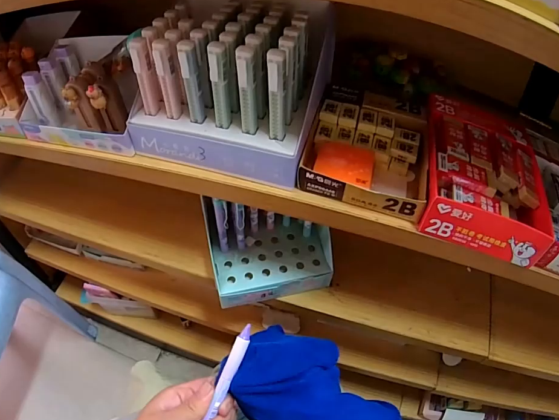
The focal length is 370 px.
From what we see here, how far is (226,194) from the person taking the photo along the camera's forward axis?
0.332 m

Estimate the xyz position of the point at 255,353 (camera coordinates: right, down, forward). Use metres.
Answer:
(-0.015, 0.107, 0.265)

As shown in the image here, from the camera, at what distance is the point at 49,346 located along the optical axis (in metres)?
0.875

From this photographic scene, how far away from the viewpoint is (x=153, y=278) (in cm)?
69.1

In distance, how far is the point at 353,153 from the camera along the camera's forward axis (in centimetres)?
32.7

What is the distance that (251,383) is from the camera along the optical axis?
0.837ft

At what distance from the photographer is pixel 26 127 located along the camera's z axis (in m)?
0.354

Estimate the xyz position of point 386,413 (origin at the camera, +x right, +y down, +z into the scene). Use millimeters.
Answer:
(98, 164, 271)

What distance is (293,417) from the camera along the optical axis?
24.8 centimetres

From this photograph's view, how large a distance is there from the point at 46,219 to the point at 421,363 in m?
0.721

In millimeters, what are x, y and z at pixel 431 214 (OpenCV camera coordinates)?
(125, 1, 285)

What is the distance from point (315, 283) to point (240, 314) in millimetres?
242

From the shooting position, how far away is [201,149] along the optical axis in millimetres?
316

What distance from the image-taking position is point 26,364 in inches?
33.17

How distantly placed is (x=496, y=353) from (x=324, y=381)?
34.4cm
